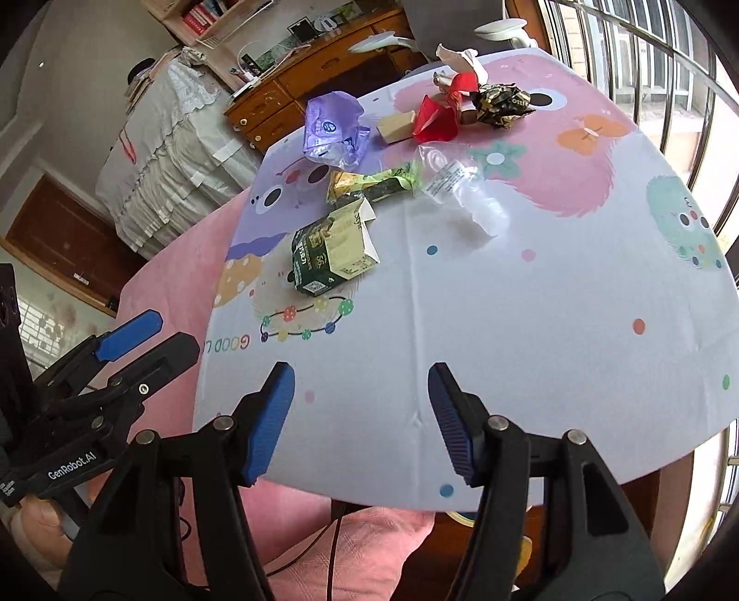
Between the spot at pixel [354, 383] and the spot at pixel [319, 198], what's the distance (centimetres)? Close to 26.6 centimetres.
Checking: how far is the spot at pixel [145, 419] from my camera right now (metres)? Depth: 0.688 metres.
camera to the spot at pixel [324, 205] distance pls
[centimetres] Somewhere near 37.4 centimetres.
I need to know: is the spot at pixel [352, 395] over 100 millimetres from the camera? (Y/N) Y
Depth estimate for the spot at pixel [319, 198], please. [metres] The spot at pixel [319, 198] sits about 0.389 metres away.
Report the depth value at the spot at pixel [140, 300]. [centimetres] Estimated at 114.1 centimetres.
